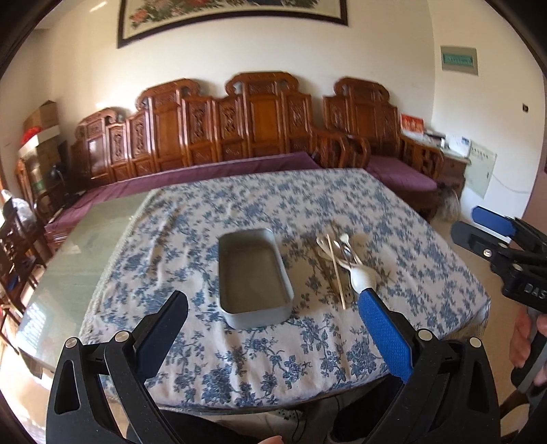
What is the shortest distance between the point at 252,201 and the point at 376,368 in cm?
58.8

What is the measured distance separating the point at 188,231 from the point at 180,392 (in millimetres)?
430

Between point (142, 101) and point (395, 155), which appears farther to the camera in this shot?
point (395, 155)

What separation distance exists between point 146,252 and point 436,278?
74.9 cm

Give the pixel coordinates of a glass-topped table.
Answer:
(85, 239)

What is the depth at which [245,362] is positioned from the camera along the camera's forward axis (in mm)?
286

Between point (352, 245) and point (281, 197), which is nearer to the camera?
point (352, 245)

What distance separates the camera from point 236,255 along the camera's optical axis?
0.479 m

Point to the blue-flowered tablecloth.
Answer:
(239, 211)

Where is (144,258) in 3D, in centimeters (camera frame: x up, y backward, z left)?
(-6.7, -47.6, 33.7)

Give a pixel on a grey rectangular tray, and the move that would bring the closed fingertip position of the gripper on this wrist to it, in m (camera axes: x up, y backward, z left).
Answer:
(255,278), offset (-0.060, -0.296, 0.037)

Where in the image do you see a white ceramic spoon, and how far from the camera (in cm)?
(365,279), 37.7 cm

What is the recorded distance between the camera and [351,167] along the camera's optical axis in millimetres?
1135

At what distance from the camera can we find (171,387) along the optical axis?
0.236m

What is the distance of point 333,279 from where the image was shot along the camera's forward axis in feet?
1.369

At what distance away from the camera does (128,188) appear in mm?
1168

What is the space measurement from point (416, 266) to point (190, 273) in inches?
21.24

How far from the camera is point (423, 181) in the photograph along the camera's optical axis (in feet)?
3.574

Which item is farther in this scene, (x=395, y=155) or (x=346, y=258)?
(x=395, y=155)

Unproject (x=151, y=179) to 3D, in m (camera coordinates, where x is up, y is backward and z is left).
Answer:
(0.369, -1.255, 0.848)

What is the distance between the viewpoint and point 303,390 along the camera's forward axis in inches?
9.62
